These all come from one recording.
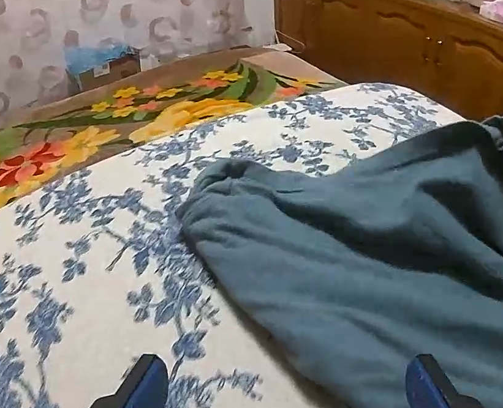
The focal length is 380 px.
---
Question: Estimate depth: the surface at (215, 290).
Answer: About 18.9 centimeters

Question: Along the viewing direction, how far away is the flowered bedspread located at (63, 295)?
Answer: About 19.2 centimeters

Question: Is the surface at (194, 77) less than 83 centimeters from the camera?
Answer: No

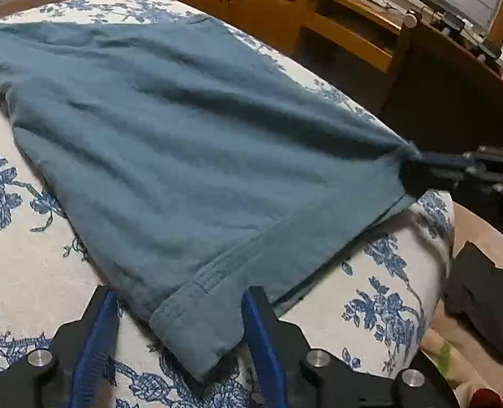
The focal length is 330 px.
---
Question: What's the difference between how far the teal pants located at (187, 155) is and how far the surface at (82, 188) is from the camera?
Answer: About 3.4 centimeters

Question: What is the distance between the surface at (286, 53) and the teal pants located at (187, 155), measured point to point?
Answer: About 125.8 centimeters

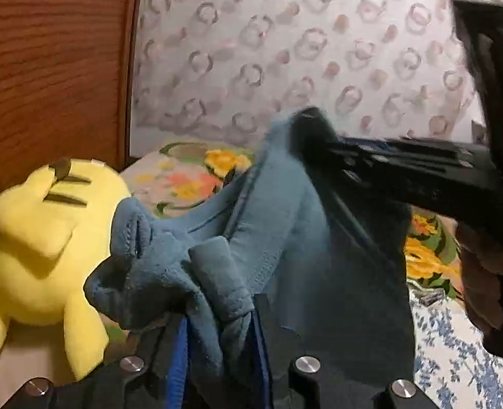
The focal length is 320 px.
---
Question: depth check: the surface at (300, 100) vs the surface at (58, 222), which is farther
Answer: The surface at (300, 100)

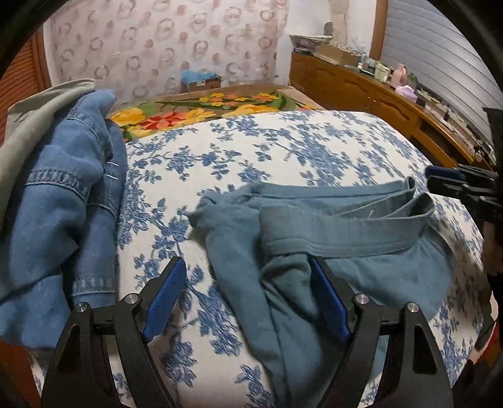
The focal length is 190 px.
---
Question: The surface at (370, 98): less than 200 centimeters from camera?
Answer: Yes

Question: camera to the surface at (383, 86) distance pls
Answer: About 93.7 centimeters

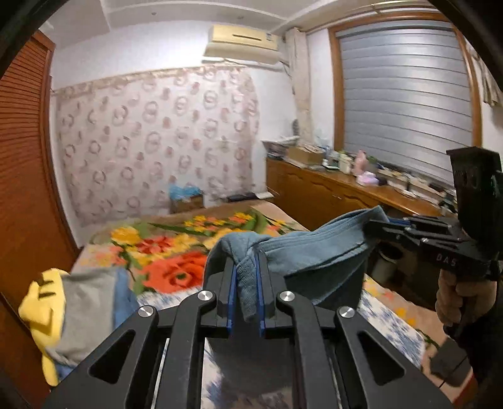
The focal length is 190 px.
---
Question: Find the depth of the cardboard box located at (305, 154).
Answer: About 178.8 centimeters

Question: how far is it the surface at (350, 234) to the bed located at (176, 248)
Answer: About 101.7 centimeters

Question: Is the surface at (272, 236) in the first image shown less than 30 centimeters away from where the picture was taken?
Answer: Yes

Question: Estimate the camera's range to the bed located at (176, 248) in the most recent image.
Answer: About 102.1 centimeters

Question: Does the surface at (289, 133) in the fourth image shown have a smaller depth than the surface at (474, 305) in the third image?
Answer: No

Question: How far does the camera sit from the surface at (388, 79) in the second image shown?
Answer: About 69.3 centimeters

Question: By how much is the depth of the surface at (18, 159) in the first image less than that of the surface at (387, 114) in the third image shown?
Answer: 94.2 centimeters

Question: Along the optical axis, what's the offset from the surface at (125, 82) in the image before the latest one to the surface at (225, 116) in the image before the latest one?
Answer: About -38.1 centimeters

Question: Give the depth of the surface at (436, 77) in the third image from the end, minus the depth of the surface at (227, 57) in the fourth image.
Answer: 28.3 centimeters

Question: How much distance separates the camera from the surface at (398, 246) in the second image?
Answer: About 19.5 centimeters

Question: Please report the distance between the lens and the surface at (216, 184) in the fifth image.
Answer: About 213.9 centimeters

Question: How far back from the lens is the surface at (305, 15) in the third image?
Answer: About 163.3 centimeters

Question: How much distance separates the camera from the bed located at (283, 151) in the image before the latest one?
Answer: About 22.1 centimeters

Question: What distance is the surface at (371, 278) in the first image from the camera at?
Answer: About 16.7 centimeters

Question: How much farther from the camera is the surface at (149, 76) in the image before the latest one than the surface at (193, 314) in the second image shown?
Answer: 116.1 centimeters

